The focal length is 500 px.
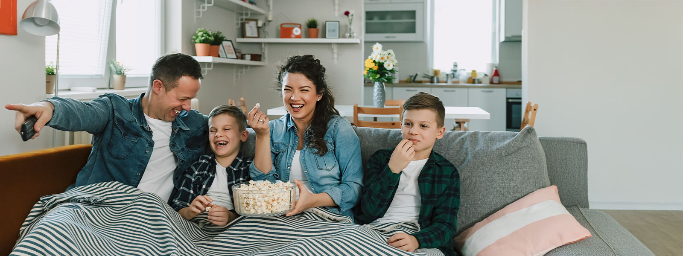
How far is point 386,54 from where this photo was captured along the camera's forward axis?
4133 mm

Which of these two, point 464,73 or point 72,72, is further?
point 464,73

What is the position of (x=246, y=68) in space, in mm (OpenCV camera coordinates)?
(-985, -611, 5125)

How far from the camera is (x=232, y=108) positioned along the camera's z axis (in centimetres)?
192

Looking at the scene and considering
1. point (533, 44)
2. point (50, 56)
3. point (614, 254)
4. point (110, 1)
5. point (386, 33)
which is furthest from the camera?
point (386, 33)

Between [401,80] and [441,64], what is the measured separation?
1.99 feet

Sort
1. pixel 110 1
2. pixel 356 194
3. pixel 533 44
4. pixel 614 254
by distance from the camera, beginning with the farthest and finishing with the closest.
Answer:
pixel 533 44, pixel 110 1, pixel 356 194, pixel 614 254

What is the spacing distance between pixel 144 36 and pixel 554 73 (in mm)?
3096

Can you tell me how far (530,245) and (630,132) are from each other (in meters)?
2.82

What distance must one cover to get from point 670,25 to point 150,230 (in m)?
3.82

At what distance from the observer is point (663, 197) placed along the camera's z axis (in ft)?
12.5

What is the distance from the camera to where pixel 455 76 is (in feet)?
22.7

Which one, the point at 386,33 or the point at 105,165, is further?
the point at 386,33

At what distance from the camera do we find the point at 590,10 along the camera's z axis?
3725 mm

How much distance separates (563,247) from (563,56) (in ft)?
8.83

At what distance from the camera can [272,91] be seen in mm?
5113

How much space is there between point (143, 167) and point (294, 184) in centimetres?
69

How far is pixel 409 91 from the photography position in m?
6.56

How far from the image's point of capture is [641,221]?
348 cm

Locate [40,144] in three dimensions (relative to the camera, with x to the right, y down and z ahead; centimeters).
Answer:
(-133, 7, 219)

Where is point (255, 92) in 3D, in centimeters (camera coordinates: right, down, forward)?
(-90, -37, 517)

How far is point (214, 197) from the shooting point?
6.01 feet

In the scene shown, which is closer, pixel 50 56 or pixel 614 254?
pixel 614 254
